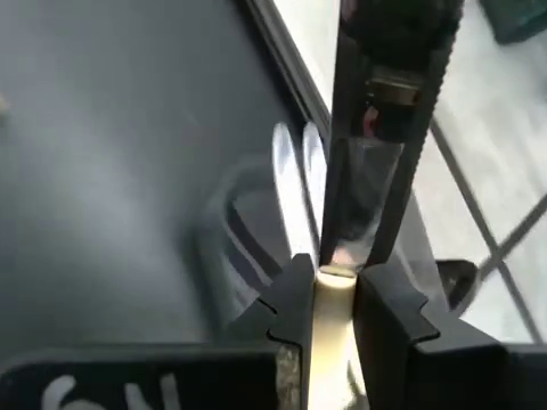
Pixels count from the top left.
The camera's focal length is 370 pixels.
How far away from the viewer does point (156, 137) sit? 26.7 cm.
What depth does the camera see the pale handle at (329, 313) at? 8.9 cm.
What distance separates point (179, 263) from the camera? 25.9 cm.
